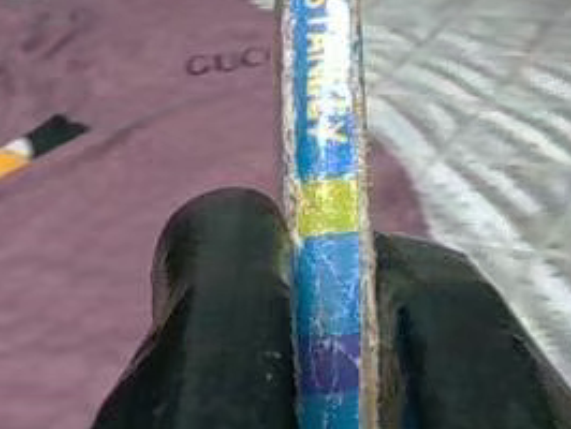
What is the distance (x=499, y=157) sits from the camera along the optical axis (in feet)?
1.881

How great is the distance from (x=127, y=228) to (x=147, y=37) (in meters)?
0.329

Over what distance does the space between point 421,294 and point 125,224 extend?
1.507ft

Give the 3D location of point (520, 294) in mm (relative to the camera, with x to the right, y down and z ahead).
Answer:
(118, 40, 444)

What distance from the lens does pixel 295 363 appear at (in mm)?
69

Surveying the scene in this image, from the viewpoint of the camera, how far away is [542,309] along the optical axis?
432mm

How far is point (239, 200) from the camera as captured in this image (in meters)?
0.095

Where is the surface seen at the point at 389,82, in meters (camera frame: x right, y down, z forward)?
(0.083, -0.106, 0.703)

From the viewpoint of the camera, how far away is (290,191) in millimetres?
82

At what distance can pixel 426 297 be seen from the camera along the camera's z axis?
0.250 ft

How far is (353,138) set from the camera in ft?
0.274

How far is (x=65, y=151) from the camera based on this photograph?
0.621m

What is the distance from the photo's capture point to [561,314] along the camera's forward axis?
42.7 cm

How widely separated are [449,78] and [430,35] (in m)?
0.107

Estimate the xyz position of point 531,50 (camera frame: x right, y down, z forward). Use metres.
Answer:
(0.204, -0.137, 0.728)
